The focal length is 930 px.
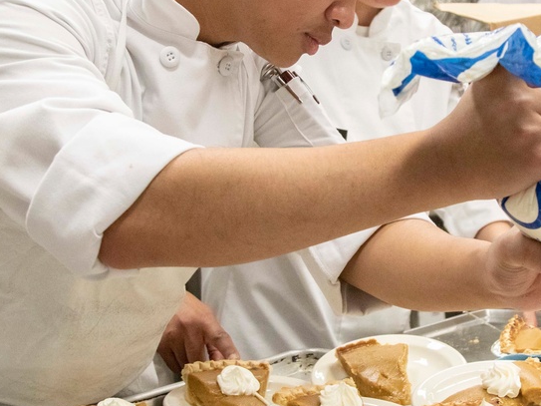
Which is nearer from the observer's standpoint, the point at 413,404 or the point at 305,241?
the point at 305,241

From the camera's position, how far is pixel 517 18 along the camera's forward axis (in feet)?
6.94

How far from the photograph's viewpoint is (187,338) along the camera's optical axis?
1741mm

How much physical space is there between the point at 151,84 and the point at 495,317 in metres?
1.04

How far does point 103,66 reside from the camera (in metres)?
1.20

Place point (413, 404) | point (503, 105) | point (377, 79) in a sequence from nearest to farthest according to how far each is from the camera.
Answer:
point (503, 105) → point (413, 404) → point (377, 79)

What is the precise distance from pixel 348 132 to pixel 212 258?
136 centimetres

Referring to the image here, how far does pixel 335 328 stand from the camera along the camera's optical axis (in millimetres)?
2132

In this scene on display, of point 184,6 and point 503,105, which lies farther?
point 184,6

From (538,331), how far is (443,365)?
0.26m

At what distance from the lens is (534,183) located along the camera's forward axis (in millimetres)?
883

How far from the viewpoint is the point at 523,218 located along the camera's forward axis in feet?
3.08

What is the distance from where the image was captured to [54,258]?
120 centimetres

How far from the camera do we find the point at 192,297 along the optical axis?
1.81 meters

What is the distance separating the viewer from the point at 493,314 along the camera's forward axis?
6.64ft

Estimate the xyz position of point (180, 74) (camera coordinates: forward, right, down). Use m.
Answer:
(1.33, -0.13, -0.18)

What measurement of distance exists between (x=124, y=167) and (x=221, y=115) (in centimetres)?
52

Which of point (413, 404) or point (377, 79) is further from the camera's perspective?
point (377, 79)

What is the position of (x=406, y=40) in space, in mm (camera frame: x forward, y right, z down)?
(2413, 358, -426)

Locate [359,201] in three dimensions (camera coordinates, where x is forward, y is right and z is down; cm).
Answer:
(89, 8, 0)

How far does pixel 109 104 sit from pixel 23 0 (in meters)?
0.18

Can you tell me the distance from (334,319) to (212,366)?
0.74 m

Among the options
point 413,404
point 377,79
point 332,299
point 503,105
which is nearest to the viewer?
point 503,105
